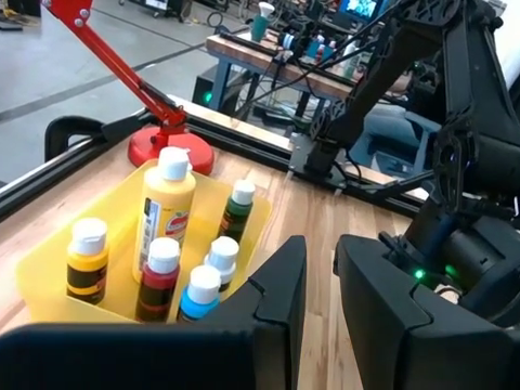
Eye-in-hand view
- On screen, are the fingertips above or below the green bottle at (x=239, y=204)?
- below
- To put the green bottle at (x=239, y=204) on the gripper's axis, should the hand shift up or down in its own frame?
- down
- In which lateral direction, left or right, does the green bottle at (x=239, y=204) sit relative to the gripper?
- left
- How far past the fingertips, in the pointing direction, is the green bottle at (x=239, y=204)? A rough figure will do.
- about 33cm
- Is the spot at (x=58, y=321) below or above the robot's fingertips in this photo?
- below
